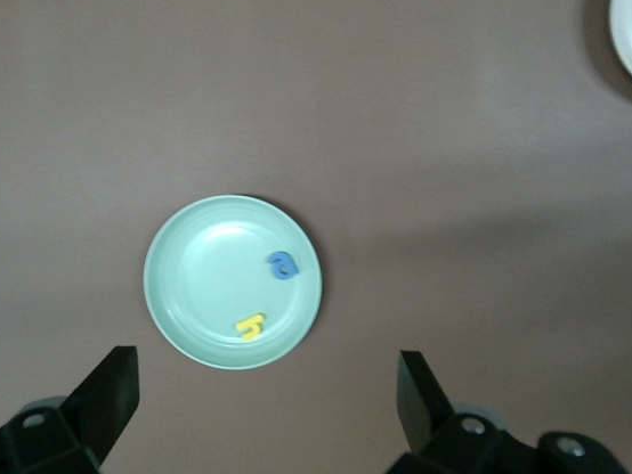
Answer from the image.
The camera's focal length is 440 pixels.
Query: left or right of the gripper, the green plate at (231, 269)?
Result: In the photo, the green plate at (231, 269) is found to the left of the gripper.
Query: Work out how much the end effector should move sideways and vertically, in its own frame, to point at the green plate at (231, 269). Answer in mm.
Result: Aligning the claw with the green plate at (231, 269) in the gripper's own frame takes 67 mm left and 44 mm down.
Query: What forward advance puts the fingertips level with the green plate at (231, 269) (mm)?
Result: The forward offset of the green plate at (231, 269) from the gripper's fingertips along the tool axis is 351 mm.
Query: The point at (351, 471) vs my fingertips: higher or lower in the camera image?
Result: In the camera image, the point at (351, 471) appears lower than the fingertips.
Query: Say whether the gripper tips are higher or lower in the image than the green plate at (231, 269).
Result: The gripper tips are lower in the image.
